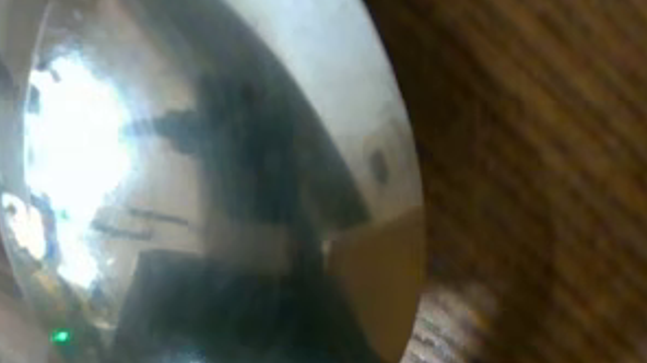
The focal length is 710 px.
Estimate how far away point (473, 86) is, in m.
0.08
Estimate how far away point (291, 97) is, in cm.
6.9
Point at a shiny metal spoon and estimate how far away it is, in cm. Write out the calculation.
Position in the image: (206, 191)
Opposite edges: (11, 261), (419, 174)
Size in pixels = sqrt((419 - 11)^2 + (261 - 174)^2) = 417 px
Real size ≈ 4.6 cm
Distance from the camera = focal length * real size / size in pixels = 710 * 4.6 / 417 = 7.8 cm
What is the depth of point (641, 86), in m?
0.08
